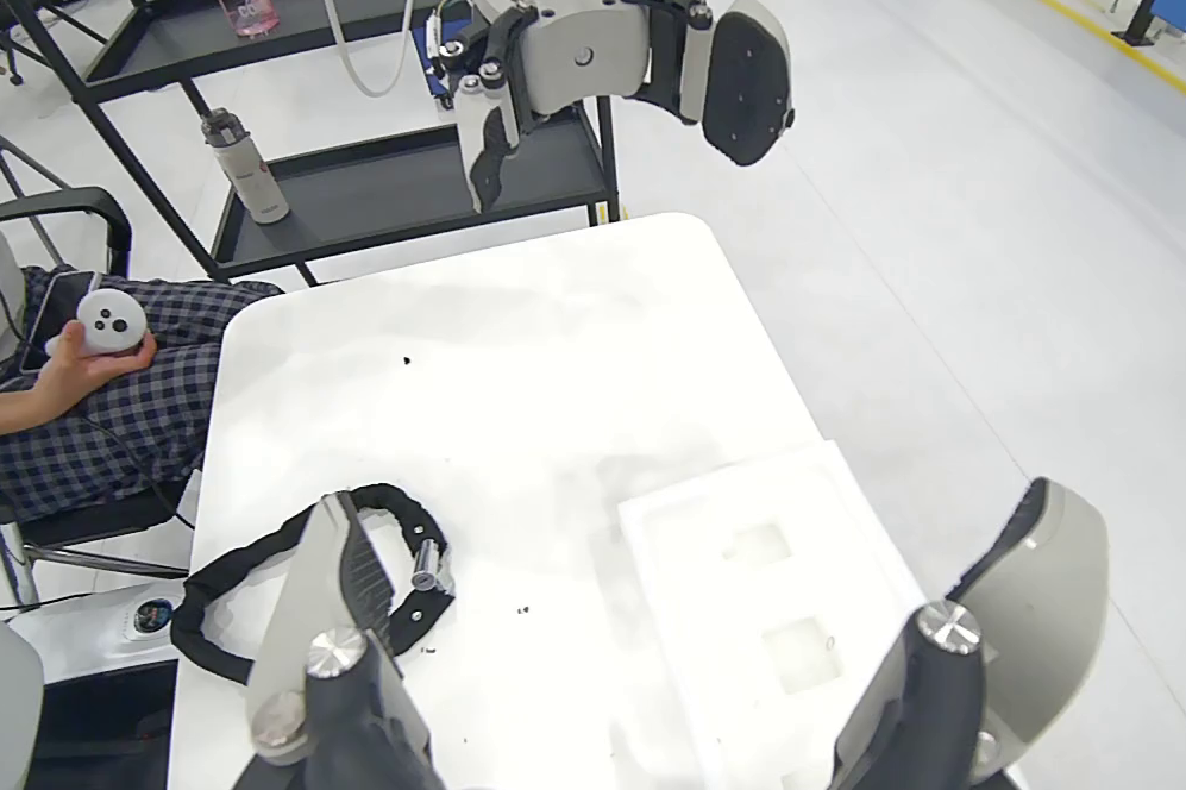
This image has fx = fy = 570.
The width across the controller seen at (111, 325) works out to 2.5 in.
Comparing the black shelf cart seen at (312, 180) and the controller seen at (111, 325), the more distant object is the black shelf cart.
